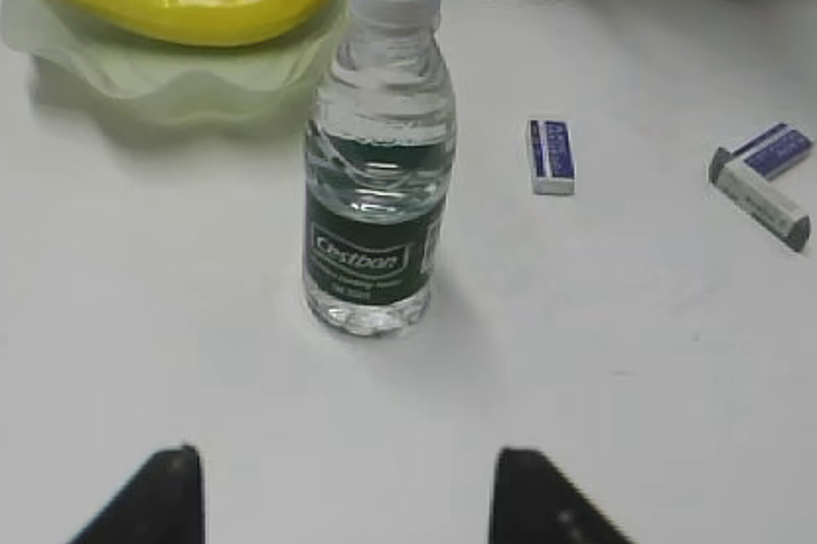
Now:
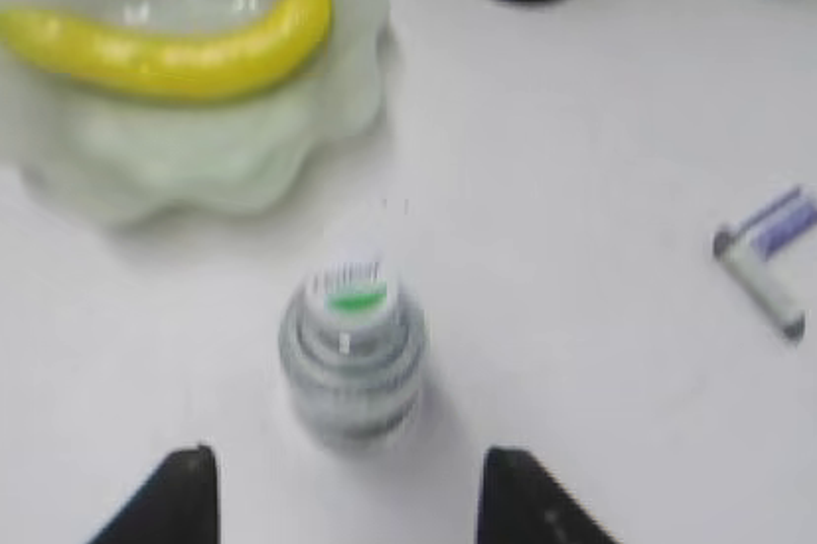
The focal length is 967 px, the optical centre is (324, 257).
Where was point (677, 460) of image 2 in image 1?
[701, 341]
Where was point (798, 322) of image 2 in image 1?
[802, 218]
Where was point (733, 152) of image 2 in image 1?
[716, 103]
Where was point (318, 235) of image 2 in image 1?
hidden
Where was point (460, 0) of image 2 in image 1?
out of view
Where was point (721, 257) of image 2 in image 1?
[718, 177]
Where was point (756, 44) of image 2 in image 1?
[724, 30]
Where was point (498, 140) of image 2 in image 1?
[495, 89]
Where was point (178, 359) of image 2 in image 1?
[180, 247]
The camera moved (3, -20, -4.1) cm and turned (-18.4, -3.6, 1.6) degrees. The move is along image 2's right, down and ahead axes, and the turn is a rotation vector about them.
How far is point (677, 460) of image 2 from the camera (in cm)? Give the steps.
In image 1: (701, 341)
Lens distortion: small
Corrected for the turn = (701, 341) rotated by (18.4, 3.6, -1.6) degrees = (782, 12)
Parallax in y = 12 - 460 = -448 px
Pixels from centre = 12 - 257 = -245 px
Depth = (focal length · move down - pixels from centre · move ahead) / parallax = (967 · (-20) - (-245) · (-4.1)) / (-448) = (-19340 - 1004.5) / (-448) = -20344.5 / (-448) = 45.4 cm
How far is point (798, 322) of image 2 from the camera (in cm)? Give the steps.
In image 1: (802, 218)
Lens distortion: small
Corrected for the turn = (802, 218) rotated by (18.4, 3.6, -1.6) degrees = (913, -132)
Parallax in y = -132 - 322 = -454 px
Pixels from centre = -132 - 257 = -389 px
Depth = (focal length · move down - pixels from centre · move ahead) / parallax = (967 · (-20) - (-389) · (-4.1)) / (-454) = (-19340 - 1594.9) / (-454) = -20934.9 / (-454) = 46.1 cm
